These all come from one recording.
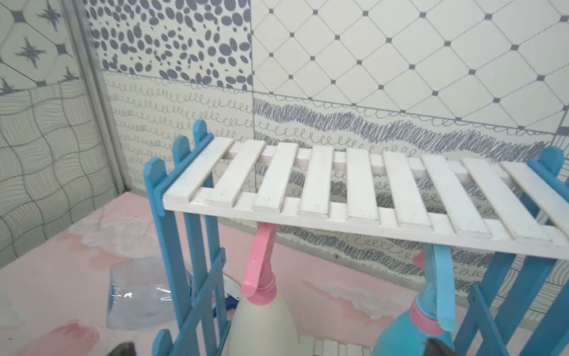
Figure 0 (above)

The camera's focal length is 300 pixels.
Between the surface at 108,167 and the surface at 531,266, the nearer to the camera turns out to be the surface at 531,266.
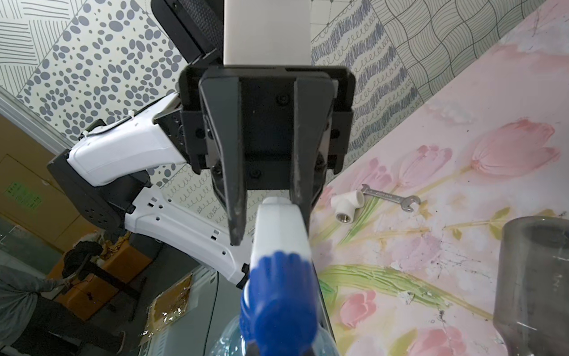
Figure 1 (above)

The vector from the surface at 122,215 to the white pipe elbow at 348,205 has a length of 0.40m.
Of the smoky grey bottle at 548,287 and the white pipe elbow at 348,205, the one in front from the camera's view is the smoky grey bottle.
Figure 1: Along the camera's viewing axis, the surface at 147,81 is 0.64m out.
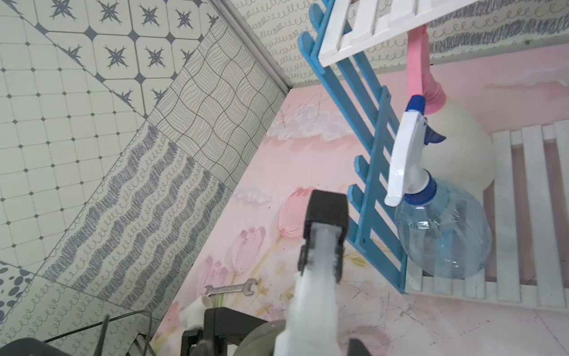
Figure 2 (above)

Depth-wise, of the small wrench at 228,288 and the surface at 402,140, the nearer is the surface at 402,140.
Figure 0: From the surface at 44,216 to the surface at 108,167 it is 0.17m.
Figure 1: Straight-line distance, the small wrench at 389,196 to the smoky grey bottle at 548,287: 0.31m.
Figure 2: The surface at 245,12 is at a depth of 0.76m.
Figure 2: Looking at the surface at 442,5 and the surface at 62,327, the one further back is the surface at 62,327.
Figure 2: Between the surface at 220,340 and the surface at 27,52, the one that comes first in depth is the surface at 220,340.
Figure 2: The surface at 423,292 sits 0.37m from the camera.
